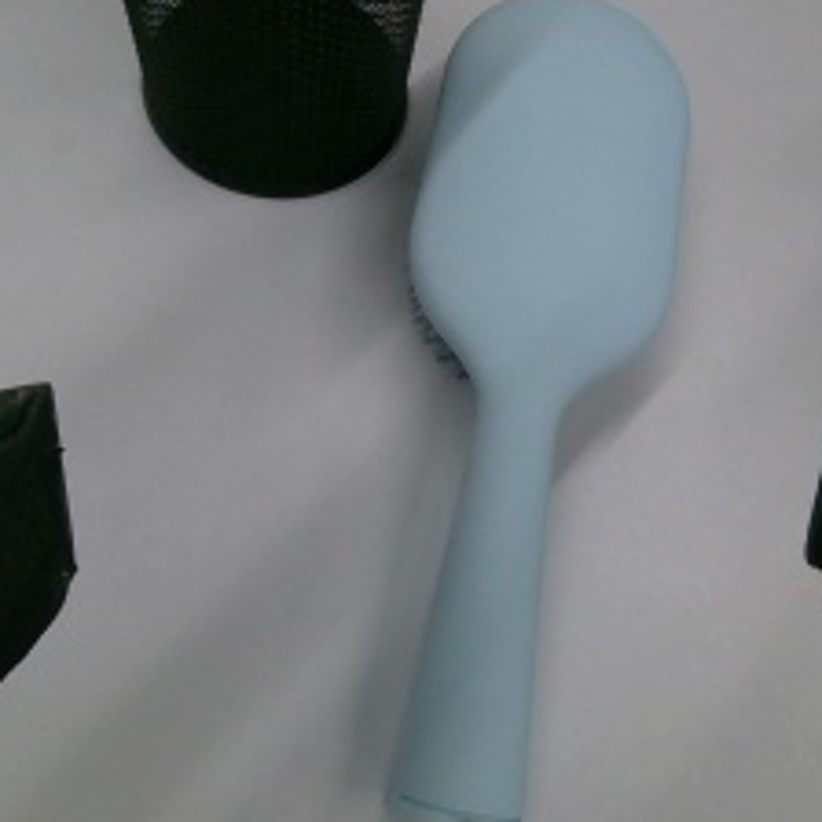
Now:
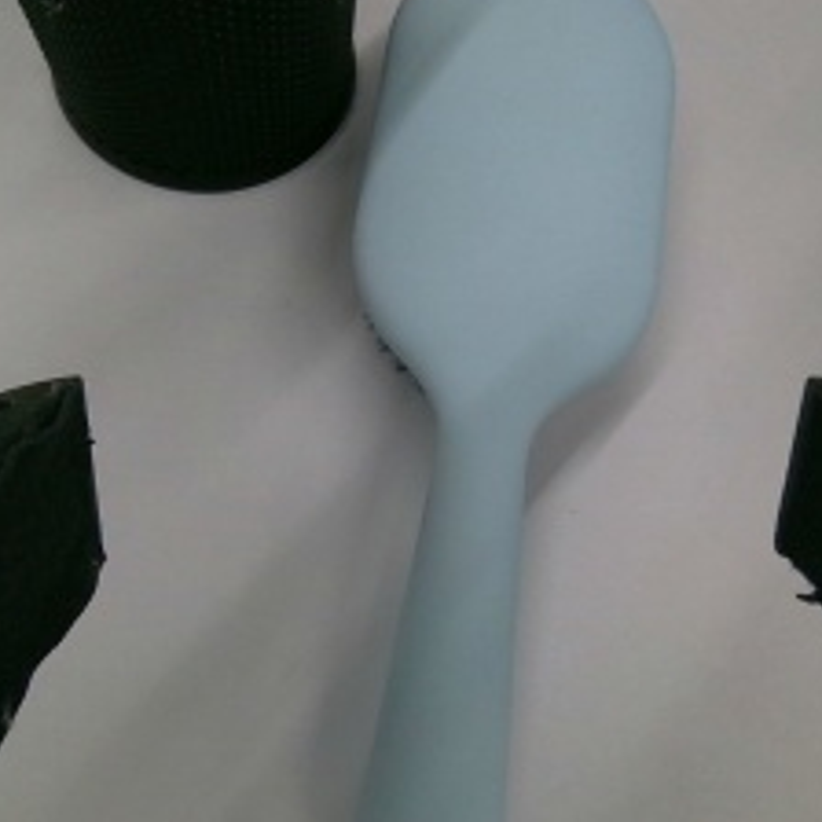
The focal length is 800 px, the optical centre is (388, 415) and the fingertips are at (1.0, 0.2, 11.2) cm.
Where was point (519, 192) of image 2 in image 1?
[557, 201]
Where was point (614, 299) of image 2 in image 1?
[636, 297]
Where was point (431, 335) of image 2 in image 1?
[476, 321]
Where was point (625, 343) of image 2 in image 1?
[644, 337]
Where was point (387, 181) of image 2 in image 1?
[441, 186]
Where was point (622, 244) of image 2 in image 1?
[643, 250]
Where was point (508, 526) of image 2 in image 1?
[538, 495]
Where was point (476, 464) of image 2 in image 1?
[513, 434]
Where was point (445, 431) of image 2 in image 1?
[486, 405]
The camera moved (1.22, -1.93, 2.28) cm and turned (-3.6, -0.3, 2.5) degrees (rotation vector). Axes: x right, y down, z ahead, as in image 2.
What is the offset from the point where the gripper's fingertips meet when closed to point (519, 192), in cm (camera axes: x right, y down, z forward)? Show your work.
Match in image 1: (557, 201)
Lens distortion: small
Without the rotation = (557, 201) rotated by (3.6, 0.3, -2.5) degrees = (554, 138)
Shift in y = 138 - 192 = -54 px
Pixels from centre = 138 - 415 = -277 px
Depth = (focal length · move down - pixels from centre · move ahead) / shift = (800 · (-1.93) - (-277) · 2.28) / (-54) = (-1544 - (-631.56)) / (-54) = -912.44 / (-54) = 16.9 cm
Right of the camera = (x - centre x) · depth / focal length = (519 - 388) · 16.9 / 800 = 2.8 cm
Down from the camera = (y - centre y) · depth / focal length = (192 - 415) · 16.9 / 800 = -4.7 cm
From the fingertips = (right, down, depth) - fingertips = (2.8, -4.7, 16.9) - (1.0, 0.2, 11.2) = (1.8, -4.9, 5.7) cm
Is that point where the fingertips would close? no
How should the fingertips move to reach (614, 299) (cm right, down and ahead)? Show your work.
Match in image 1: (636, 297)
Lens distortion: small
Without the rotation = (636, 297) rotated by (3.6, 0.3, -2.5) degrees = (637, 234)
Shift in y = 234 - 299 = -65 px
Pixels from centre = 234 - 415 = -181 px
Depth = (focal length · move down - pixels from centre · move ahead) / shift = (800 · (-1.93) - (-181) · 2.28) / (-65) = (-1544 - (-412.68)) / (-65) = -1131.32 / (-65) = 17.4 cm
Right of the camera = (x - centre x) · depth / focal length = (614 - 388) · 17.4 / 800 = 4.9 cm
Down from the camera = (y - centre y) · depth / focal length = (299 - 415) · 17.4 / 800 = -2.5 cm
From the fingertips = (right, down, depth) - fingertips = (4.9, -2.5, 17.4) - (1.0, 0.2, 11.2) = (3.9, -2.7, 6.2) cm
Is that point where the fingertips would close? no
